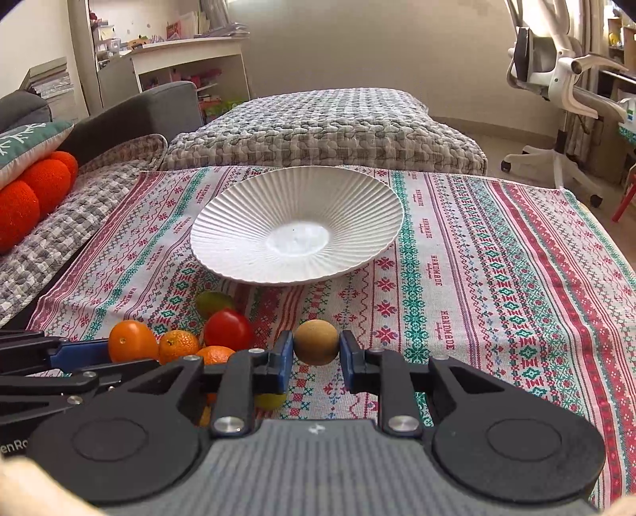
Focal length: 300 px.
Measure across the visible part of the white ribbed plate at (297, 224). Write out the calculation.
True size ~ 20.3 cm
Edges: (190, 238), (403, 212)
Size in pixels = sqrt((403 - 190)**2 + (238 - 212)**2) = 215 px
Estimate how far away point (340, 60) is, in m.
1.503
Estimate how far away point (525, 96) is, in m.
1.314
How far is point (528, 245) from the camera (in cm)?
27.1
